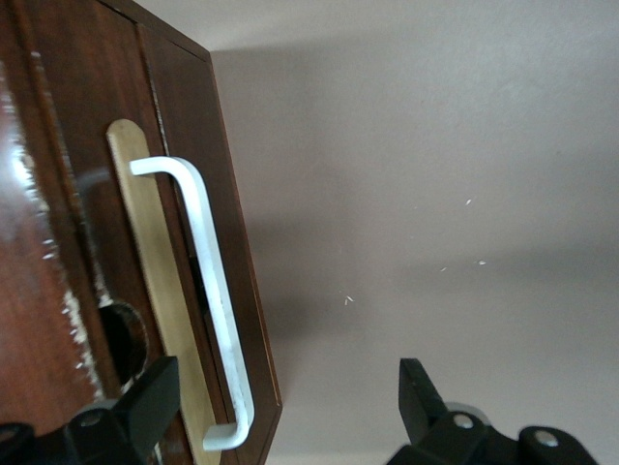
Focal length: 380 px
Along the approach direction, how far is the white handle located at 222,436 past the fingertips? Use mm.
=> 45
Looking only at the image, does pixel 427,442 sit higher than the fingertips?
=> no
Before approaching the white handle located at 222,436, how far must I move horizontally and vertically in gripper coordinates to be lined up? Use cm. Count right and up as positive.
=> [-4.1, -5.6]
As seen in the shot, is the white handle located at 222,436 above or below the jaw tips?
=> below
